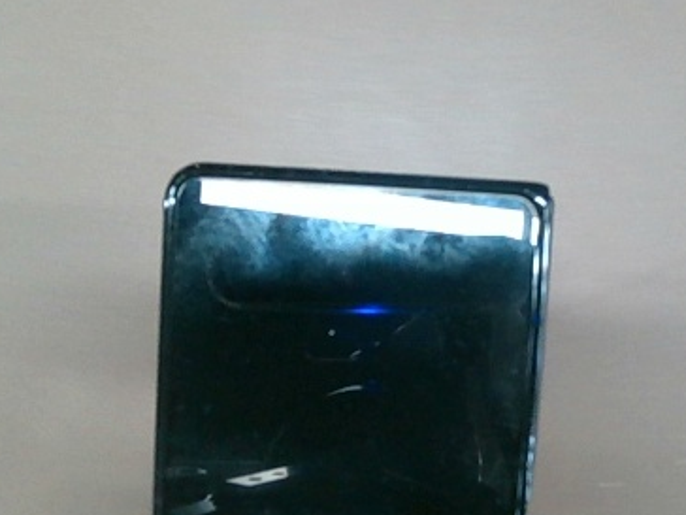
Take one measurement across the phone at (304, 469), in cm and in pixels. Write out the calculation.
Actual size ≈ 6.9 cm
Edges: (157, 464), (528, 479)
Size in pixels = √((528 − 157)² + (479 − 464)²) = 371 px
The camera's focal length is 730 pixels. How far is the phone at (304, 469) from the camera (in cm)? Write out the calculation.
Depth = focal length × actual size / size in pixels = 730 × 6.9 / 371 = 13.6 cm
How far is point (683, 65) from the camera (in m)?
0.222
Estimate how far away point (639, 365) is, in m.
0.232
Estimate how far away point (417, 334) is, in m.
0.133
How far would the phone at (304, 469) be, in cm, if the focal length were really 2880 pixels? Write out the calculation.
Depth = focal length × actual size / size in pixels = 2880 × 6.9 / 371 = 53.6 cm
